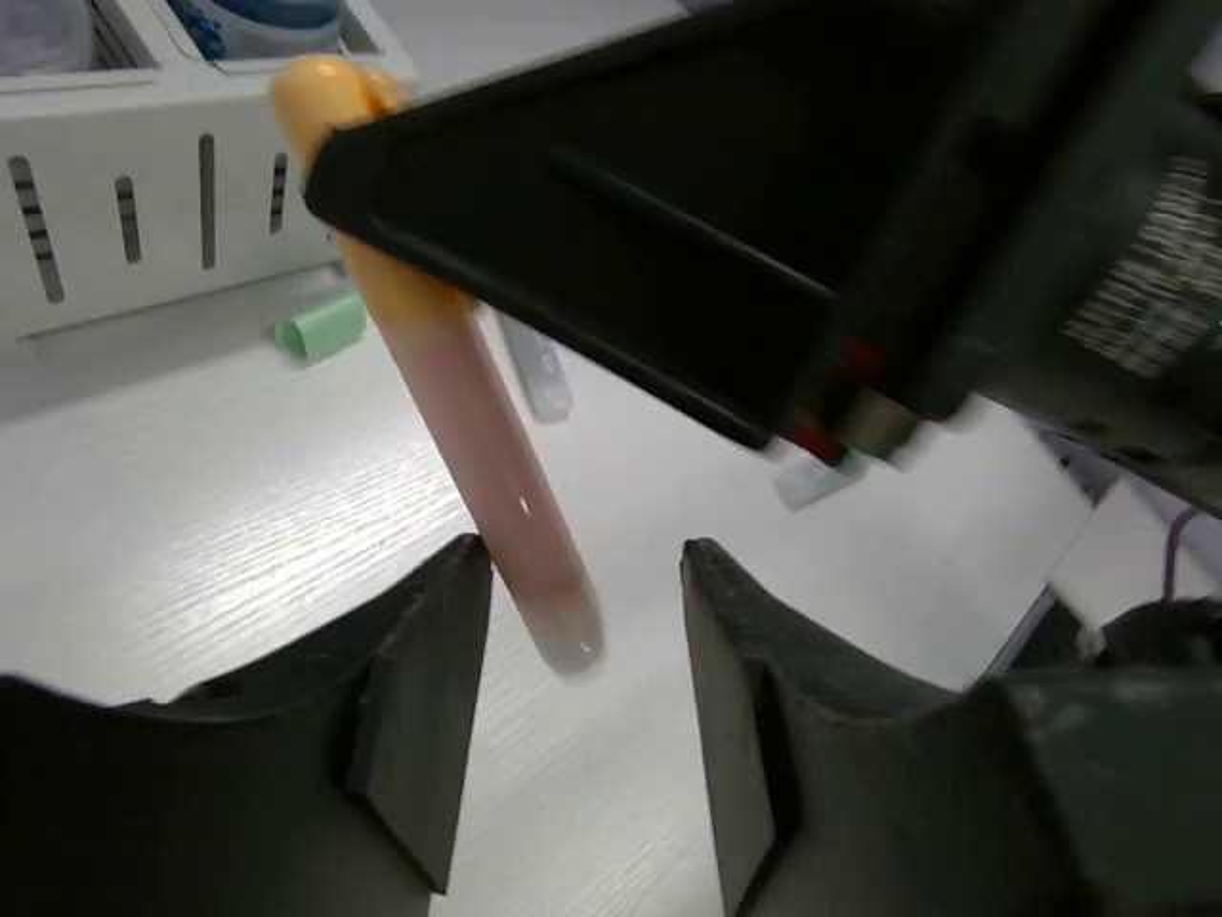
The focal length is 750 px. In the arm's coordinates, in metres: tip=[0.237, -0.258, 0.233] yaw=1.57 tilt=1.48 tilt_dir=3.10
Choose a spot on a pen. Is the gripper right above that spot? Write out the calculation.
Pen: at (501, 478)
Where the gripper would land: (587, 550)
Error right in the image ≈ -0.023 m
Error up in the image ≈ 0.002 m
Image right, in the arm's axes = (cos(yaw), sin(yaw)) = (cos(1.57), sin(1.57)) = (0.001, 1.000)
Image up, in the arm's axes = (-sin(yaw), cos(yaw)) = (-1.000, 0.001)
Move = error right × image right + error up × image up = -0.023 × (0.001, 1.000) + 0.002 × (-1.000, 0.001) = (-0.002, -0.023) m
Goal = tip + move = (0.237, -0.258) + (-0.002, -0.023) = (0.235, -0.281) m
Distance to move = √((-0.002)² + (-0.023)²) = 0.023 m
Lined up (within 0.02 m)? 0.023 ≥ 0.02, so no
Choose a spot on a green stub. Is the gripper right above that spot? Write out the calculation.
Green stub: at (321, 325)
Where the gripper would land: (587, 550)
Error right in the image ≈ -0.071 m
Error up in the image ≈ 0.199 m
Image right, in the arm's axes = (cos(yaw), sin(yaw)) = (cos(1.57), sin(1.57)) = (0.001, 1.000)
Image up, in the arm's axes = (-sin(yaw), cos(yaw)) = (-1.000, 0.001)
Move = error right × image right + error up × image up = -0.071 × (0.001, 1.000) + 0.199 × (-1.000, 0.001) = (-0.199, -0.071) m
Goal = tip + move = (0.237, -0.258) + (-0.199, -0.071) = (0.038, -0.329) m
Distance to move = √((-0.199)² + (-0.071)²) = 0.211 m
Lined up (within 0.02 m)? 0.211 ≥ 0.02, so no
